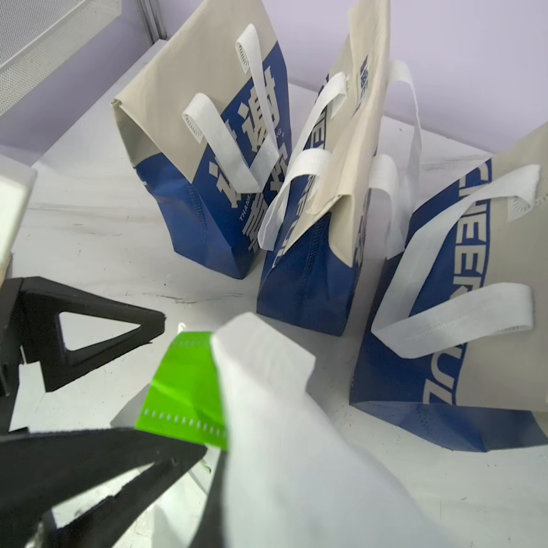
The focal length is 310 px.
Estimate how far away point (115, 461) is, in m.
0.103
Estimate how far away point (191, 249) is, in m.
0.433
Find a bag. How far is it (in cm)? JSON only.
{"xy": [208, 139], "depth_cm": 27.1}
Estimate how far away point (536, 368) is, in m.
0.146
